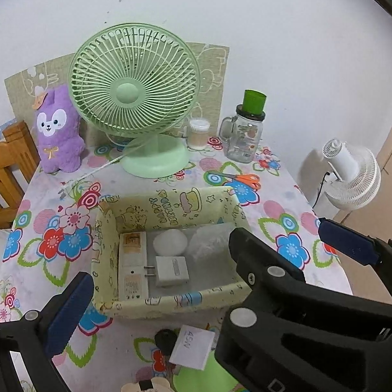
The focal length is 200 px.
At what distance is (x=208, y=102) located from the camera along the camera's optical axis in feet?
1.697

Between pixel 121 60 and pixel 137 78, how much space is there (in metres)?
0.036

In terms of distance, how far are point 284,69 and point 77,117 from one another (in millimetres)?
590

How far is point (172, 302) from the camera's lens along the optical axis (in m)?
0.172

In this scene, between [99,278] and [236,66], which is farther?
[236,66]

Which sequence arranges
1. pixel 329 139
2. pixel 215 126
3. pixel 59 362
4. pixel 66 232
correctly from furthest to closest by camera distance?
pixel 329 139
pixel 215 126
pixel 66 232
pixel 59 362

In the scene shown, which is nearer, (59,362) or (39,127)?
(59,362)

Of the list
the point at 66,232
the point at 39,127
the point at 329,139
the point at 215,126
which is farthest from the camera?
the point at 329,139

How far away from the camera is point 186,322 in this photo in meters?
0.239

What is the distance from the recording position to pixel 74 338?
7.51 inches

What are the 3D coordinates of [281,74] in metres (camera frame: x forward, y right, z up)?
(0.480, 0.268, 0.373)

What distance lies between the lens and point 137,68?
22.4cm

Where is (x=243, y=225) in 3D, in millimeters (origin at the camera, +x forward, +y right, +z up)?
(255, 63, -37)

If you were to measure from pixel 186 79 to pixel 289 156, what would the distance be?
2.034 feet

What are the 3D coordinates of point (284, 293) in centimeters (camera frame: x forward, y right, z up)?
(5.5, 3.0, -3.1)

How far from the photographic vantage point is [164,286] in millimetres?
253

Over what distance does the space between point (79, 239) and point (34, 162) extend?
342mm

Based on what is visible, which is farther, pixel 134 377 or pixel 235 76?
pixel 235 76

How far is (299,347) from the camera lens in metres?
0.038

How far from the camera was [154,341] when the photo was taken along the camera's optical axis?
214 millimetres

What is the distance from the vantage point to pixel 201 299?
7.03 inches

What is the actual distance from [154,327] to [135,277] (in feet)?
0.257

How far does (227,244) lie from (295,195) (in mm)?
297
